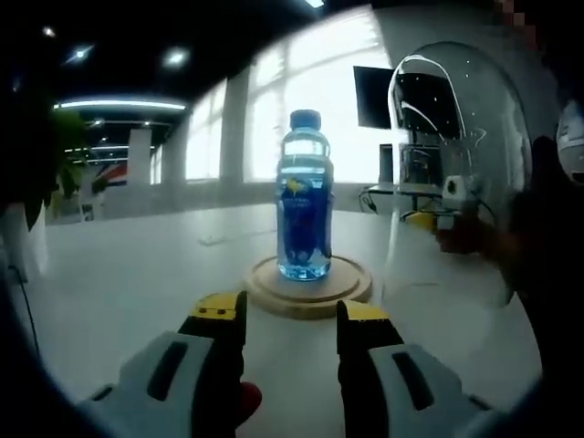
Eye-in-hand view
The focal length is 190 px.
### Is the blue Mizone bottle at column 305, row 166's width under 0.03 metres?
no

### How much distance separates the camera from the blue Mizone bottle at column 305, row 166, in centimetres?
20.6

